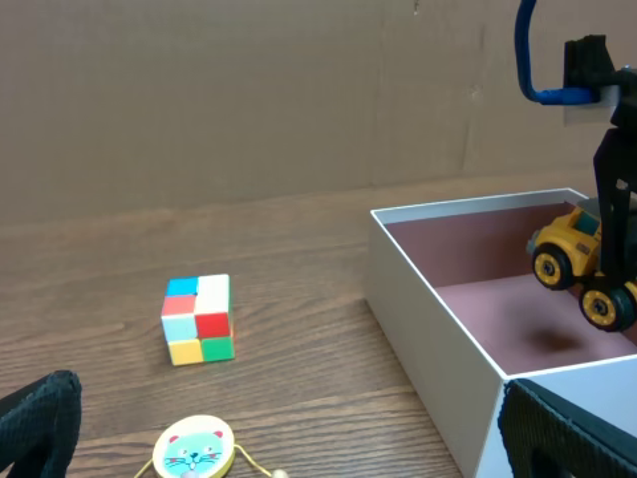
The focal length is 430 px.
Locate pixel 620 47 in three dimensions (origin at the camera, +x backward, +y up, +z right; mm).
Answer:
(-632, 272, 427)

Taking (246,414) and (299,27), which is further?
(299,27)

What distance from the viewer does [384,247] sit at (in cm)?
34.6

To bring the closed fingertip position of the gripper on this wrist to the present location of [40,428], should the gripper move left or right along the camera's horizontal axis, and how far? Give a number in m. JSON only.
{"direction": "left", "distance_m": 0.046}

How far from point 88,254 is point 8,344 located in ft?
0.495

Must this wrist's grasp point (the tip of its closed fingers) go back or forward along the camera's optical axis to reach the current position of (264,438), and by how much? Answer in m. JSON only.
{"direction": "forward", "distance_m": 0.183}

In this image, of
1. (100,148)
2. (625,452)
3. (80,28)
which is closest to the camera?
(625,452)

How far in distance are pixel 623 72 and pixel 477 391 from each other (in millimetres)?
199

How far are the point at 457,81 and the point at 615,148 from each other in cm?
40.2

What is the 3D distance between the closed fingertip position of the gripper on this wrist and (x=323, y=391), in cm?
23.2

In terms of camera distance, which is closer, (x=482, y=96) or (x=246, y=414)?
(x=246, y=414)

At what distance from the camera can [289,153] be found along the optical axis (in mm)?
593

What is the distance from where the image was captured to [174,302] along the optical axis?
1.058 feet

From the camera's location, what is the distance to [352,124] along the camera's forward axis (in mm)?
595

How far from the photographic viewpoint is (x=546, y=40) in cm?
60.3

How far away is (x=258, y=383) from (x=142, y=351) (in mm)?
105

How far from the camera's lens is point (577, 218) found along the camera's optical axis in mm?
313

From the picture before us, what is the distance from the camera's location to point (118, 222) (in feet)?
1.808

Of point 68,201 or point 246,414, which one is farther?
point 68,201

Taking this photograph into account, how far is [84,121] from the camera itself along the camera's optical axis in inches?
20.21

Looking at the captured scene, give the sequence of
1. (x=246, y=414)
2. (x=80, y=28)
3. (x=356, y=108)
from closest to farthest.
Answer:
(x=246, y=414) < (x=80, y=28) < (x=356, y=108)

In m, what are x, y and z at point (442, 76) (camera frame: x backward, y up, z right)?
(-0.593, 0.220, 0.167)

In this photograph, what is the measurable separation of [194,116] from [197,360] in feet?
1.089

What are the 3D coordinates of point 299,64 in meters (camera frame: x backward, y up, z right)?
(-0.542, 0.219, -0.025)

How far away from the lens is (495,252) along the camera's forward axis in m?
0.416

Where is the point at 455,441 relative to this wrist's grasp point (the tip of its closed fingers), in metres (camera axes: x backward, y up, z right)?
(-0.165, -0.086, 0.088)

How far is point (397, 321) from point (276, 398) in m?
0.107
